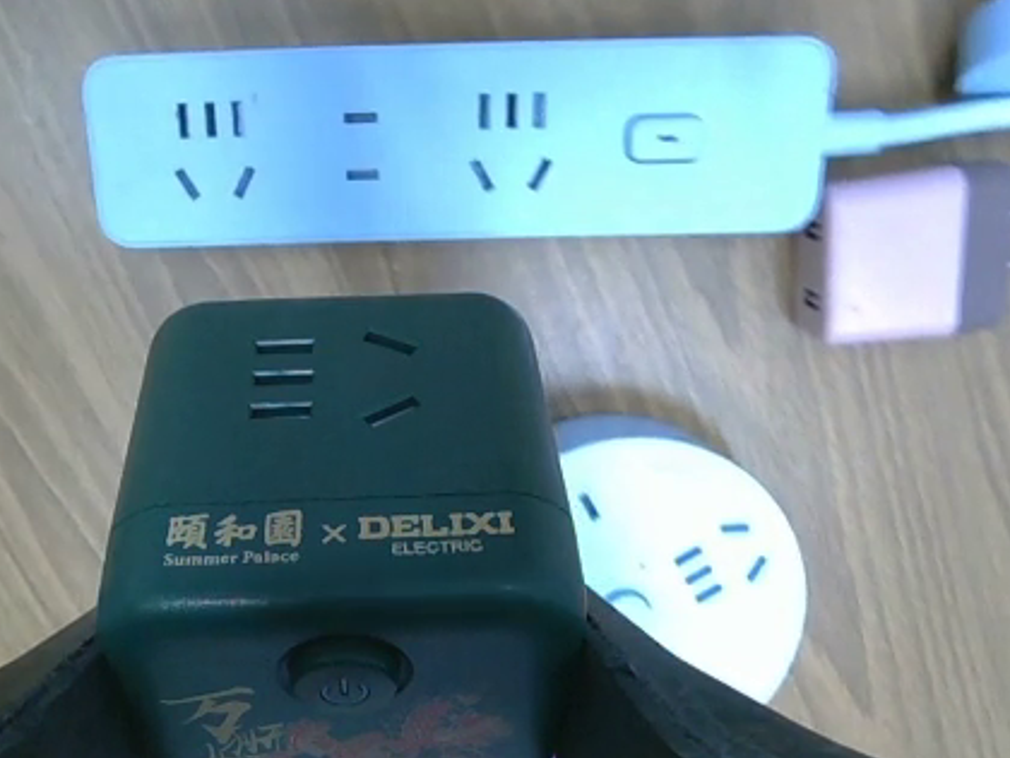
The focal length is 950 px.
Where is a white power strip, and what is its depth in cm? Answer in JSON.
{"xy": [563, 138], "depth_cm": 22.0}
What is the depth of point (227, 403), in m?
0.129
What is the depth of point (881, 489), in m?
0.279
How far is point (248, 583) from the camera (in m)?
0.109
